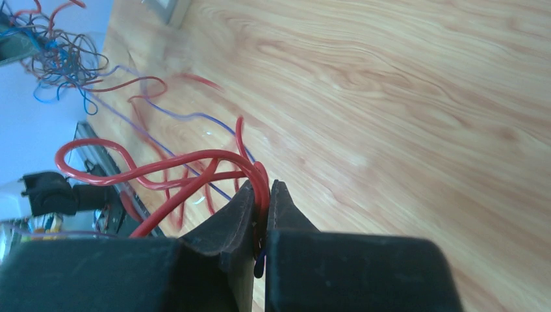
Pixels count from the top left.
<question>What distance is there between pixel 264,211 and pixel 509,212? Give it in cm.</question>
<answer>20.4 cm</answer>
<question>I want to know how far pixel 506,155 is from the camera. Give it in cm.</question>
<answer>20.5 cm</answer>
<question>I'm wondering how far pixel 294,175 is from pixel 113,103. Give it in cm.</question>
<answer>55.6 cm</answer>
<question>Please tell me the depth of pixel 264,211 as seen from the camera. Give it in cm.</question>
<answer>10.3 cm</answer>
